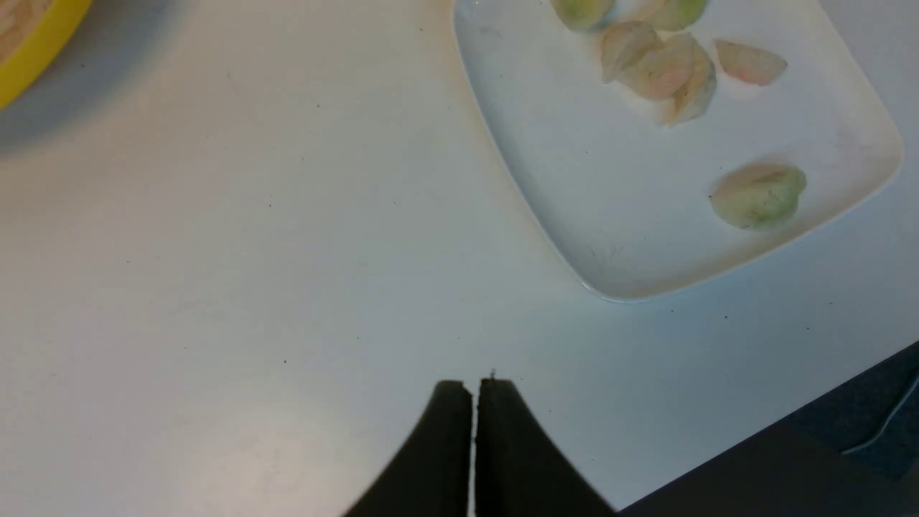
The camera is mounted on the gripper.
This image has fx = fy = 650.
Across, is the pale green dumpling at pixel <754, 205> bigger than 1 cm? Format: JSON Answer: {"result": true}
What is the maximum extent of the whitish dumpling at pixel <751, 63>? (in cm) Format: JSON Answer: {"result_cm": 4.2}
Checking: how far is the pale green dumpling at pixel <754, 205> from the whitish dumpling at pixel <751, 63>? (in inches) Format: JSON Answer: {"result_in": 3.9}
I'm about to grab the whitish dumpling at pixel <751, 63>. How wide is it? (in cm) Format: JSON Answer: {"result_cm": 2.4}
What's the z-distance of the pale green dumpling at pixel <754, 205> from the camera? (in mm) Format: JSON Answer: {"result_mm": 395}
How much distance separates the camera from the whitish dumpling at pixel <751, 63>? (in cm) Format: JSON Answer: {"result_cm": 42.3}
